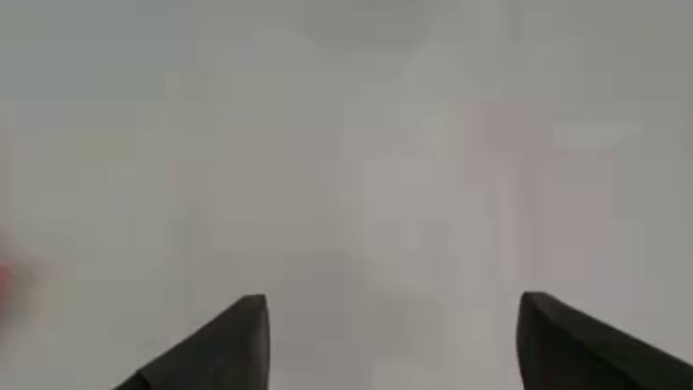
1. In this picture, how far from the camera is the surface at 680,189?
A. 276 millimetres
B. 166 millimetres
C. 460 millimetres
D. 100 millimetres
A
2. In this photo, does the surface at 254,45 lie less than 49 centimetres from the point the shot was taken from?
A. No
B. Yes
B
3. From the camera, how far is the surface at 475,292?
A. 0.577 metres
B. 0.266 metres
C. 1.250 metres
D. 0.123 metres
B
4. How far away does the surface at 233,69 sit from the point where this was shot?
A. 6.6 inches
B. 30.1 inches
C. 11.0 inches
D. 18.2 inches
C
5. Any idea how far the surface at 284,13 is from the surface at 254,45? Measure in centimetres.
2.0 centimetres.
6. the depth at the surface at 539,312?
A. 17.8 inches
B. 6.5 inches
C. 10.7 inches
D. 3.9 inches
D
